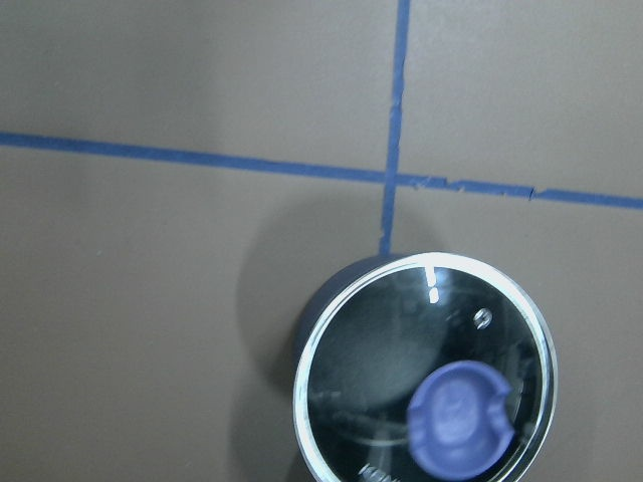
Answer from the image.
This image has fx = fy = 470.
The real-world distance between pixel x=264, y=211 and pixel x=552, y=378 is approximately 25 cm.
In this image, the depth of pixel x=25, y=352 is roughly 34 cm.
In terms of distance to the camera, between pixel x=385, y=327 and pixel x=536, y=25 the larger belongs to pixel x=536, y=25.
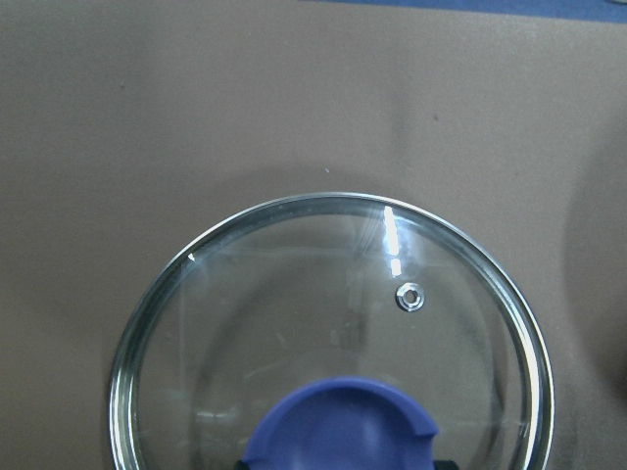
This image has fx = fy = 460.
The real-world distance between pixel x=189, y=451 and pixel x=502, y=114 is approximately 20 cm.
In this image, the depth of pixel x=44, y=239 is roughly 19 cm.
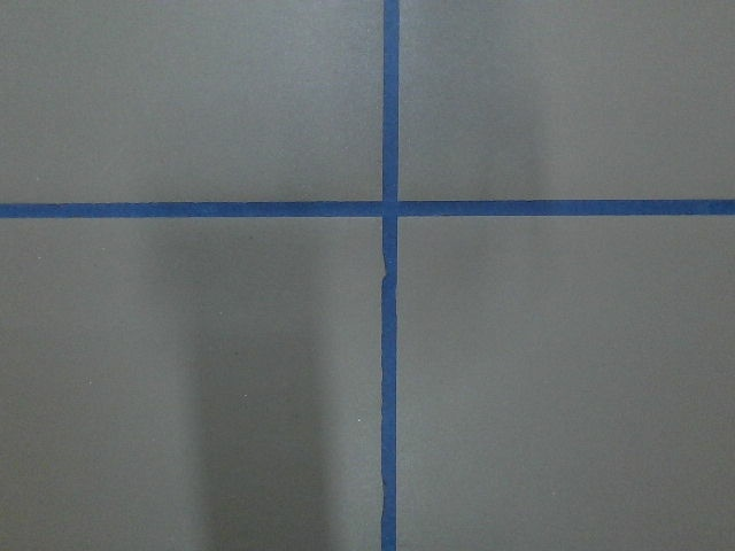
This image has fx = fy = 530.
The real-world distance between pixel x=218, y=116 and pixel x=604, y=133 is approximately 25 cm.
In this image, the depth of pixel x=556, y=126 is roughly 34 cm.
